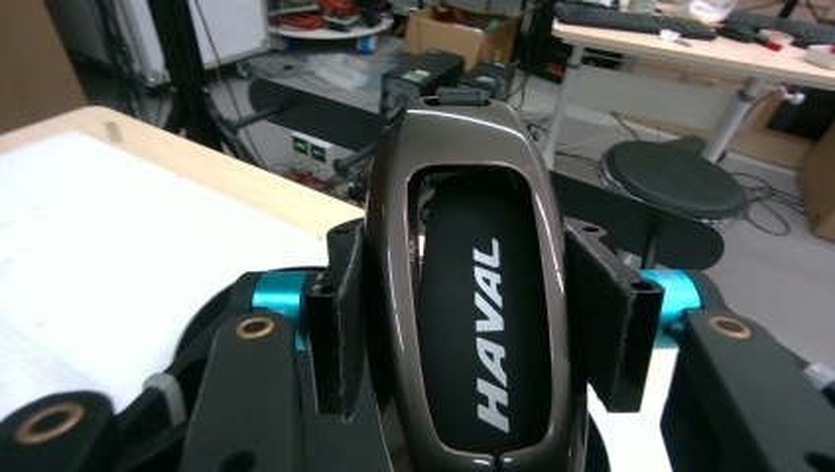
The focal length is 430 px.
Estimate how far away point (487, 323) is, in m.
0.084
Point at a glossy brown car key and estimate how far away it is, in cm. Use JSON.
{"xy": [471, 295], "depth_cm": 8.6}
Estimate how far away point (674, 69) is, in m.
1.513
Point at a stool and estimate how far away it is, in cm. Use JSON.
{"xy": [676, 179], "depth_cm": 94.7}
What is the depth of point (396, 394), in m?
0.079
